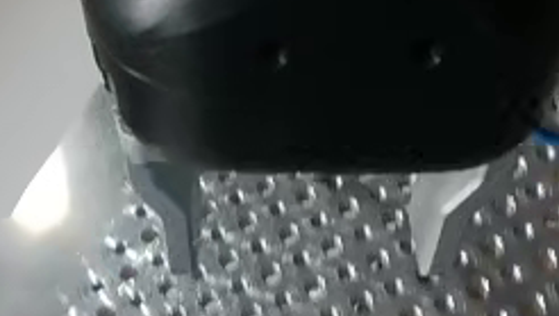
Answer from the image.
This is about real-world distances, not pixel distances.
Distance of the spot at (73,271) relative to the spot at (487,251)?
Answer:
17.8 centimetres
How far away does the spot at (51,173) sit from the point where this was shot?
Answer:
34.0 centimetres
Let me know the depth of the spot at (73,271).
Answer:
30.4 centimetres
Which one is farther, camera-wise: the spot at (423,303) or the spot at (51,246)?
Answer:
the spot at (51,246)
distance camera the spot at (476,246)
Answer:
28.0 centimetres
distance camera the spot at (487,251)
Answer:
27.8 centimetres
